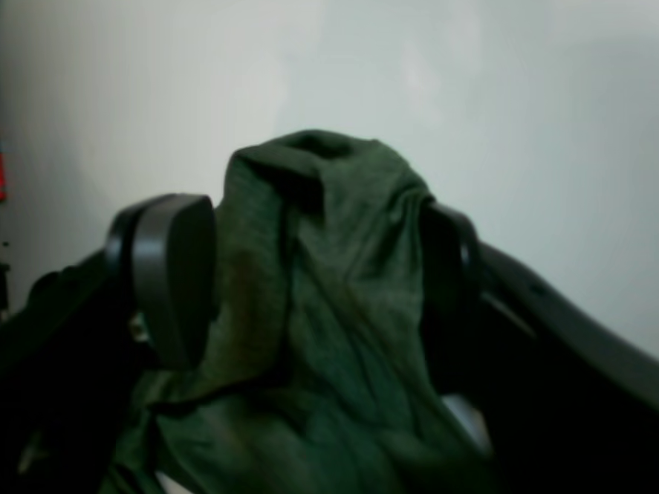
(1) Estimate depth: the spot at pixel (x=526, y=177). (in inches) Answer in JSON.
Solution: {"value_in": 4.4}
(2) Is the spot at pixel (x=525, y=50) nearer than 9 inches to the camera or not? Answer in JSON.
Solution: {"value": true}
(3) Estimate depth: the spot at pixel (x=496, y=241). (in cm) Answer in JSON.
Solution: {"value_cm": 12.1}
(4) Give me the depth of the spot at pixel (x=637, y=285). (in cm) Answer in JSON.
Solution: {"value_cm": 10.2}
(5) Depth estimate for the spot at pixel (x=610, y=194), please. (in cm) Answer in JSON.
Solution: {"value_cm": 10.2}
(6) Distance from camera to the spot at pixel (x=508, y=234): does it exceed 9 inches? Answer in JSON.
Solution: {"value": false}
